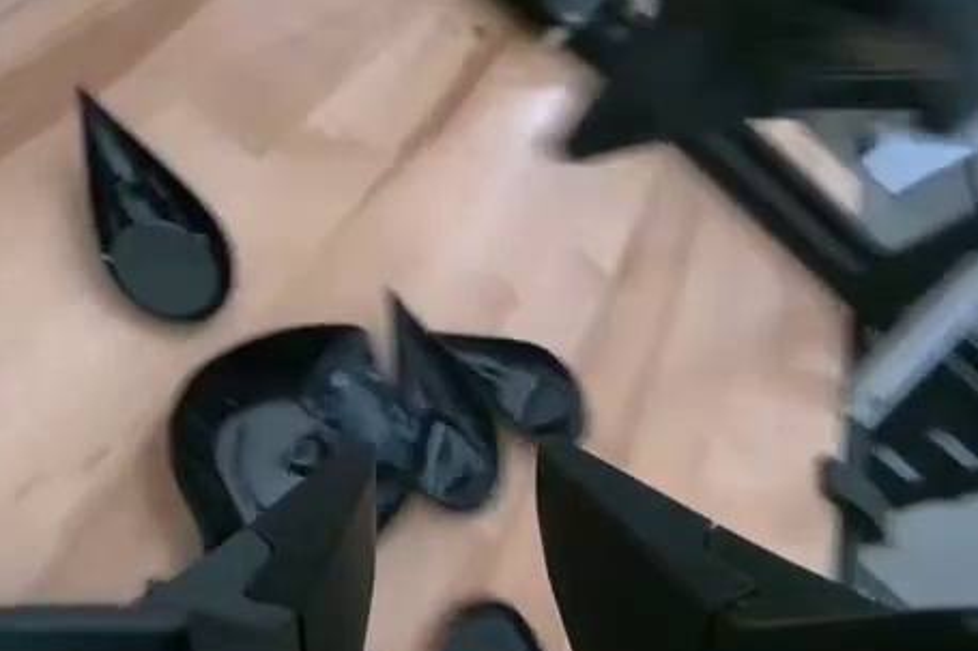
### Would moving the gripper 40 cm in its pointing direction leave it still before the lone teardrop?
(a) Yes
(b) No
b

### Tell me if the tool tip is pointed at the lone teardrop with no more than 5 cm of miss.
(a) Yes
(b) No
b

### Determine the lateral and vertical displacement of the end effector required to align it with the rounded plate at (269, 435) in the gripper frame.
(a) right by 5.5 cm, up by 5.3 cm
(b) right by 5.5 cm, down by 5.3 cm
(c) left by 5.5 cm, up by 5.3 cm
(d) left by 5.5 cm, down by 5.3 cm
d

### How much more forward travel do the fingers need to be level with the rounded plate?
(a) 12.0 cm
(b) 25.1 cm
a

